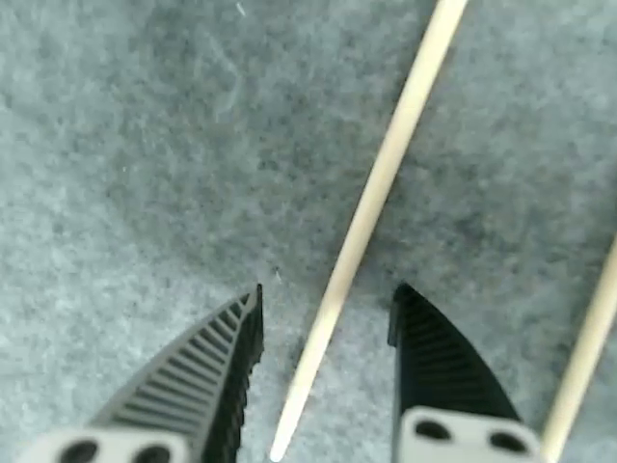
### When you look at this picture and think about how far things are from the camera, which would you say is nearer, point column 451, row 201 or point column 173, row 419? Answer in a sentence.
The closer one is point column 173, row 419.

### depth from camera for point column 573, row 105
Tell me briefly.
Close to 102mm.

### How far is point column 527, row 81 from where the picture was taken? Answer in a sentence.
That's 101mm.

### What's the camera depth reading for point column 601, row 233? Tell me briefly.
Somewhere near 112mm.

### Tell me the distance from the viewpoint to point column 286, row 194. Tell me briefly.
Close to 120mm.

